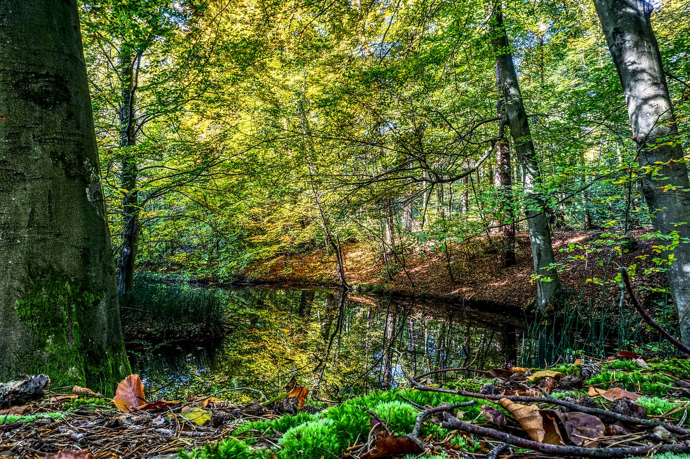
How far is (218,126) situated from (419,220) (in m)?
6.53

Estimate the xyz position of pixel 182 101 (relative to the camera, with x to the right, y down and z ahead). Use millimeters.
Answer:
(-2813, -2216, 5094)

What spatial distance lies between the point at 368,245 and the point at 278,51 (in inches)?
396

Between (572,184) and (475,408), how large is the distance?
14.3 ft

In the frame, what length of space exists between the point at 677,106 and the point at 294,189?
7.79m

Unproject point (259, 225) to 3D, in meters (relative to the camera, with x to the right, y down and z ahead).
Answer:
(-4.33, -0.18, 14.84)

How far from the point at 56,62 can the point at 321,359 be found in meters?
5.20

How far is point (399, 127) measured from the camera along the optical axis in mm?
5887

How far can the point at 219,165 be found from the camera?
557 centimetres

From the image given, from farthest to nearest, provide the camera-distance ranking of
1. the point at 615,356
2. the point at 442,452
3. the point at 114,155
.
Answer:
1. the point at 114,155
2. the point at 615,356
3. the point at 442,452

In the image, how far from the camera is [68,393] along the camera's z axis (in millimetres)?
1492

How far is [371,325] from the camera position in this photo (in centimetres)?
773

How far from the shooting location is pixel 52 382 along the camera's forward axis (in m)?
1.54

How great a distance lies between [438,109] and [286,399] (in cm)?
636

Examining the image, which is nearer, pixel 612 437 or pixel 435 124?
pixel 612 437

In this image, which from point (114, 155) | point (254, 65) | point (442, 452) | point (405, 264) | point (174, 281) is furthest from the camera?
point (174, 281)

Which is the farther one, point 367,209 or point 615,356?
point 367,209

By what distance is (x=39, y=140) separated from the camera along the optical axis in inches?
65.7

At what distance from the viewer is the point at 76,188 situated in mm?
1762

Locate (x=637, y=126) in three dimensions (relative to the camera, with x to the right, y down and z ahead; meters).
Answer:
(3.17, -1.12, 3.18)

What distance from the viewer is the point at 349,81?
5.77 meters

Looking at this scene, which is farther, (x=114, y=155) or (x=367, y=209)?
(x=367, y=209)

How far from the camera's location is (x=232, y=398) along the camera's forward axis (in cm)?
370
